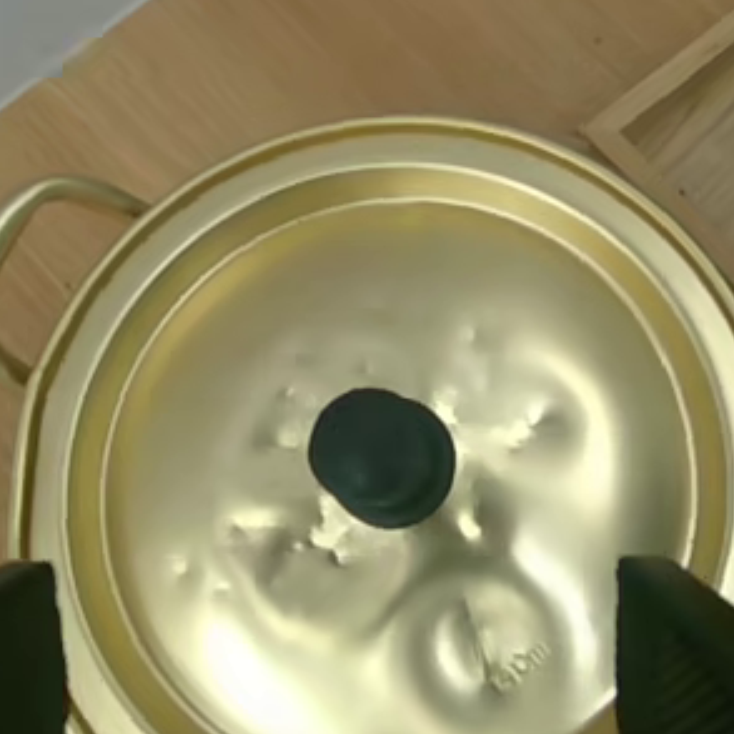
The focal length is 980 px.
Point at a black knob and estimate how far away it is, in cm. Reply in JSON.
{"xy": [382, 452], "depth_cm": 18.7}
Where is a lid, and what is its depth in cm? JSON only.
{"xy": [369, 402], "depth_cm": 18.9}
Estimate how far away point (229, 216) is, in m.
0.233
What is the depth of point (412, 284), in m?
0.227
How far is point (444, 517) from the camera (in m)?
0.206
